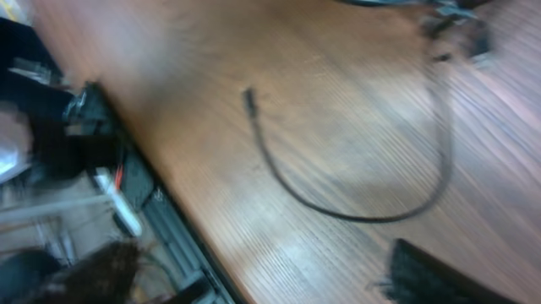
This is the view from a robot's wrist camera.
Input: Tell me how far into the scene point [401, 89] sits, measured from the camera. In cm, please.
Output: About 26.6 centimeters
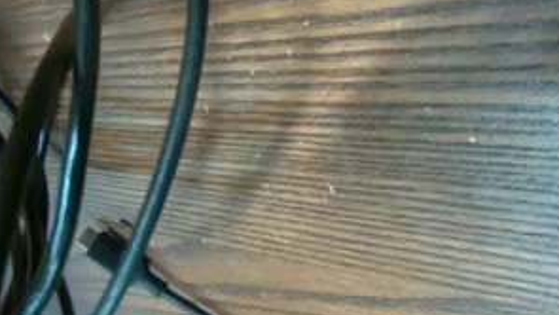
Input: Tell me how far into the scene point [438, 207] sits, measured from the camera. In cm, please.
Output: About 13.7 centimeters
